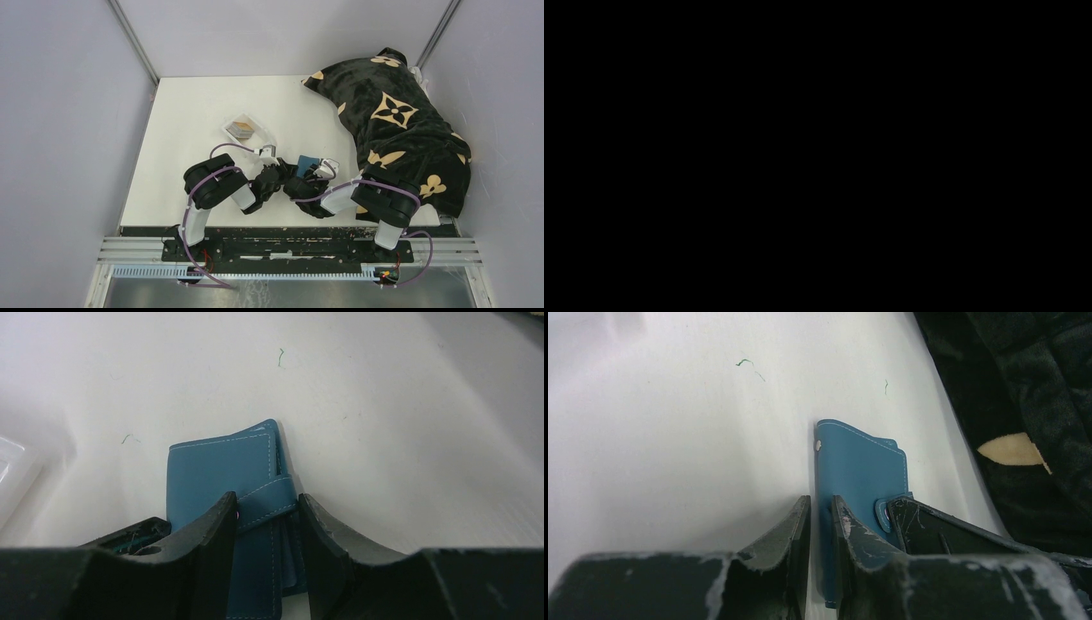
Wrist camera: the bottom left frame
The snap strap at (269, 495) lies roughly 0.4 centimetres from the fingertips.
